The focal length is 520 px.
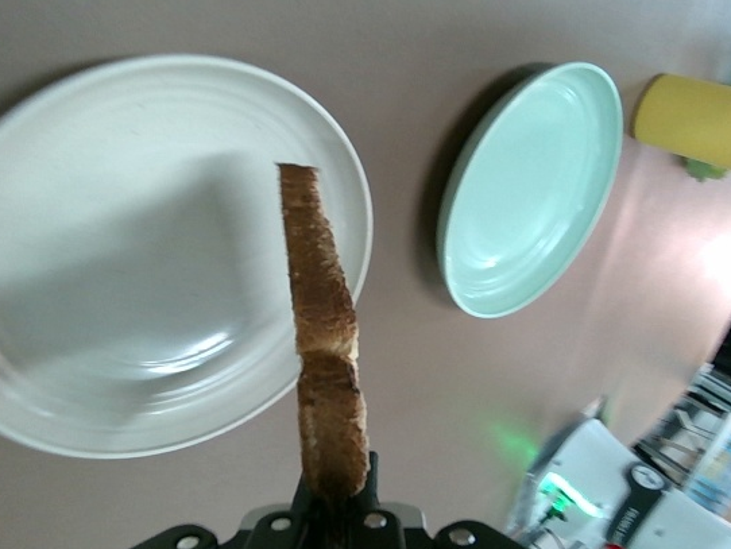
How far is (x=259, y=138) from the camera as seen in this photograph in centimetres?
25.4

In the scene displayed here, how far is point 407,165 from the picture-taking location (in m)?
0.330

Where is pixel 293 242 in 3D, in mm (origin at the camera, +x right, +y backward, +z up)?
(-23, -166, 10)

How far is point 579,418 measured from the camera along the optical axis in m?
0.815

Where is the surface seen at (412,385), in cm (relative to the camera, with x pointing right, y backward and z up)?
(4.1, -45.3, -9.6)

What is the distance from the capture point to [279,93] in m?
0.231

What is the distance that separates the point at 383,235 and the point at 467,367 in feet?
0.696

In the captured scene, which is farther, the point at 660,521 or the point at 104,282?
the point at 660,521

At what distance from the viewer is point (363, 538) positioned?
0.110 meters

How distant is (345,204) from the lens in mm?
288

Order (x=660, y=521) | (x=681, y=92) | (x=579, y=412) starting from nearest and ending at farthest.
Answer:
(x=681, y=92), (x=660, y=521), (x=579, y=412)

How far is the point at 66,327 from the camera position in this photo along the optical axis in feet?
0.758

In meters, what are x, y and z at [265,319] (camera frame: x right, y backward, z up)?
(-0.058, -0.303, -0.026)

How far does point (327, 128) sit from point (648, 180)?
17.76 inches

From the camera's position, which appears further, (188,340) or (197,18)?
(188,340)

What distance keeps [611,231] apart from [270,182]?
0.434m

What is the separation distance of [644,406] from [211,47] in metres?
1.129

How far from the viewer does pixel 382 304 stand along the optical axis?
0.378 m

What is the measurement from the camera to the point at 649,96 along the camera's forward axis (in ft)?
1.543

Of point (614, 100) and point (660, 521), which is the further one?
point (660, 521)

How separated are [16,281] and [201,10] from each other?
0.439 feet

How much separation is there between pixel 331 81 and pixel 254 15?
2.02 inches

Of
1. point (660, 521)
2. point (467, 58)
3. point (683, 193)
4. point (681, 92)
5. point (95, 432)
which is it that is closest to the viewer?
point (95, 432)
